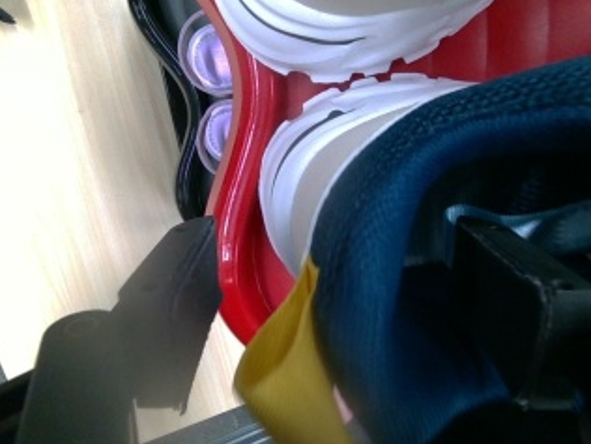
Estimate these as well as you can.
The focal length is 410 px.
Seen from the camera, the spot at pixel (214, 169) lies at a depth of 30.5 cm.
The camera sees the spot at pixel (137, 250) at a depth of 45.4 cm.
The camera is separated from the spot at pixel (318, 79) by 14.9 cm.
